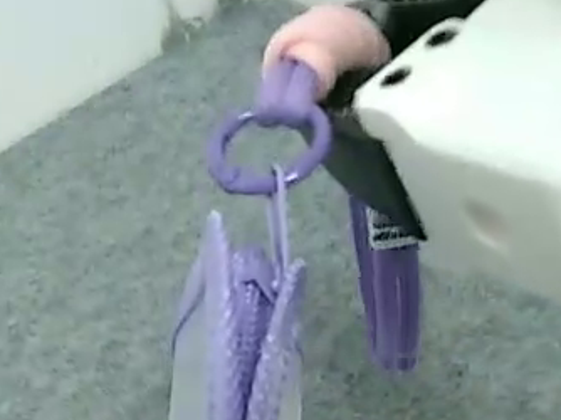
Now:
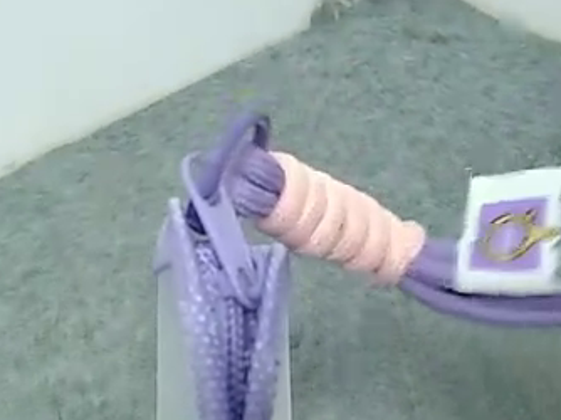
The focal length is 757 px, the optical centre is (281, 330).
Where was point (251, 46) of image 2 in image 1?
[102, 78]
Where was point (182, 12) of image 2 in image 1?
[21, 54]
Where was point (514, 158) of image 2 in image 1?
hidden
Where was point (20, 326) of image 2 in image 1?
out of view
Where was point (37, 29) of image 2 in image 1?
out of view
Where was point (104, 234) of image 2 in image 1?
out of view
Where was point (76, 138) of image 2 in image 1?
out of view
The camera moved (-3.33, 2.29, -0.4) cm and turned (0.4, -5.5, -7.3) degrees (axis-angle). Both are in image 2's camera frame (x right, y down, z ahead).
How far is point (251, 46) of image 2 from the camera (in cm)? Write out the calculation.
Same point in image 1: (102, 78)
Lens distortion: small
Corrected for the turn = (102, 78) rotated by (-0.4, 5.5, 7.3) degrees = (210, 72)
Parallax in x = 210 − 251 = -41 px
Pixels from centre = 210 − 281 = -71 px
Depth = (focal length × move right − pixels from centre × move ahead) / parallax = (757 × (-3.33) − (-71) × (-0.4)) / (-41) = (-2520.81 − 28.4) / (-41) = -2549.21 / (-41) = 62.2 cm
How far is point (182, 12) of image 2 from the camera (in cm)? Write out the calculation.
Same point in image 1: (21, 54)
Lens distortion: small
Corrected for the turn = (21, 54) rotated by (-0.4, 5.5, 7.3) degrees = (136, 41)
Parallax in x = 136 − 182 = -46 px
Pixels from centre = 136 − 281 = -145 px
Depth = (focal length × move right − pixels from centre × move ahead) / parallax = (757 × (-3.33) − (-145) × (-0.4)) / (-46) = (-2520.81 − 58) / (-46) = -2578.81 / (-46) = 56.1 cm
